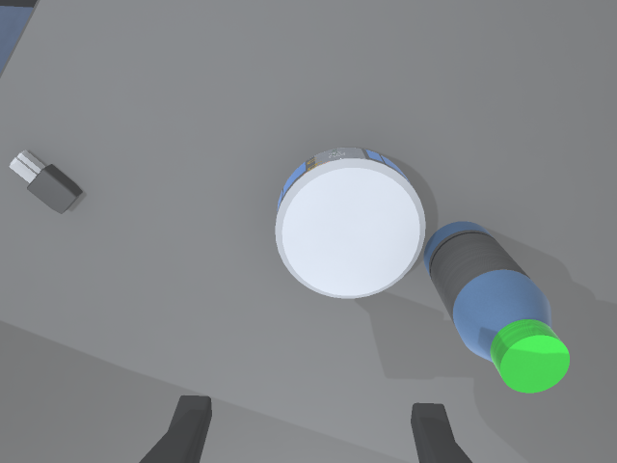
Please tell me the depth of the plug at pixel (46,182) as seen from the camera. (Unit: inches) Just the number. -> 12.1
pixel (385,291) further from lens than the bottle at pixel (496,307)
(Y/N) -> Y.
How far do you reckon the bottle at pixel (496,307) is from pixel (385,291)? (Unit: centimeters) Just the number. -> 10.8
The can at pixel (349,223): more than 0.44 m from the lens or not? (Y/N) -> N.
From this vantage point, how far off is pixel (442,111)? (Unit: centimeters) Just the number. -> 30.8
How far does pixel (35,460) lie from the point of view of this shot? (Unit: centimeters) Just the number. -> 39.8
